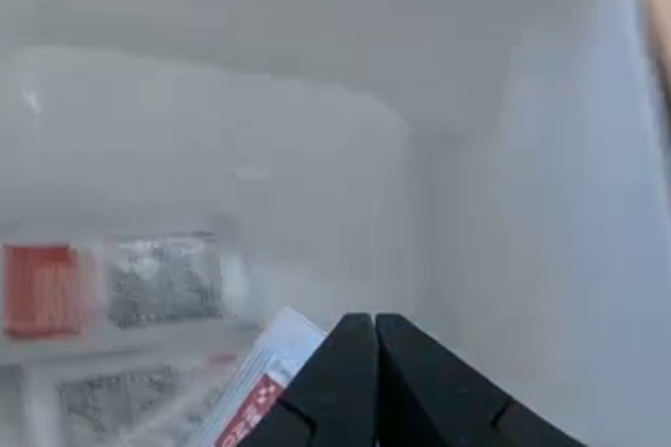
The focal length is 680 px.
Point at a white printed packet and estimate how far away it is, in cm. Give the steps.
Position in the image: (68, 294)
Endpoints: (104, 237), (112, 350)
Apparent size = √((112 - 104)² + (350 - 237)²) = 113 px
Actual size ≈ 2.7 cm
Distance = focal length · actual size / apparent size = 680 · 2.7 / 113 = 16.2 cm
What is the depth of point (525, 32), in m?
0.160
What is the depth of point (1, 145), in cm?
16.5
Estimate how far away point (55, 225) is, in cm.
16.2
